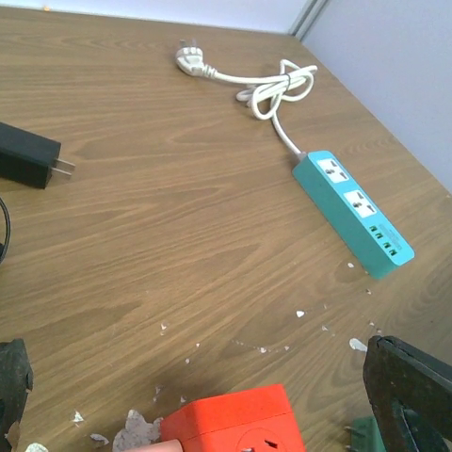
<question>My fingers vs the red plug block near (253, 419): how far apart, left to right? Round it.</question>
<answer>3 centimeters to the right.</answer>
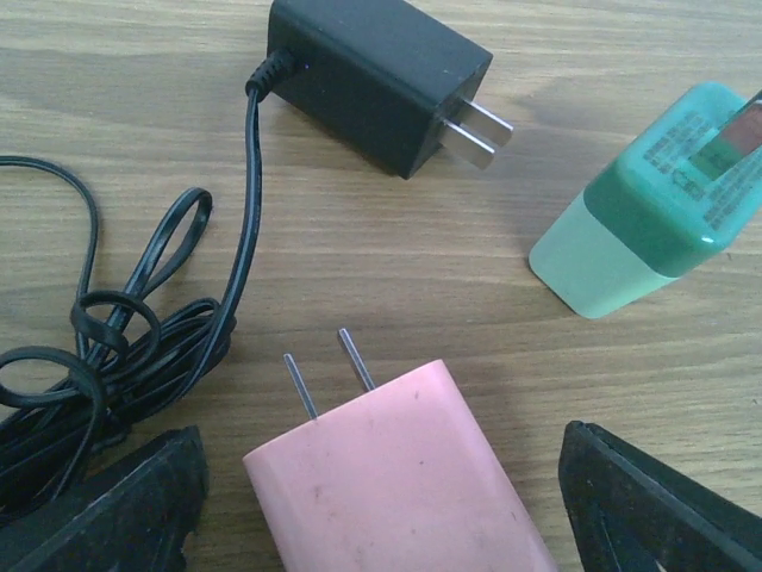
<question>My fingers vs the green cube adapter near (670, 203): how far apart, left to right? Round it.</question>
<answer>5 centimeters to the right.</answer>
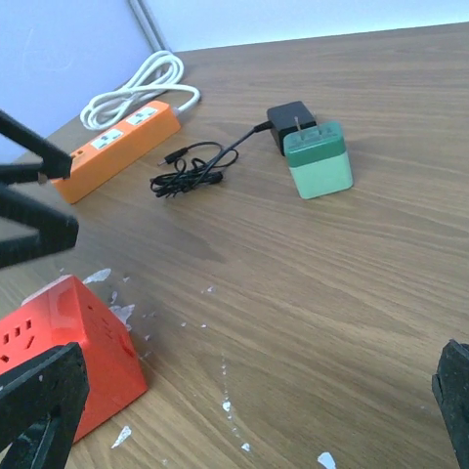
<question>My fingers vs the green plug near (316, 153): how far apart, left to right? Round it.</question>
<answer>4 centimeters to the right.</answer>
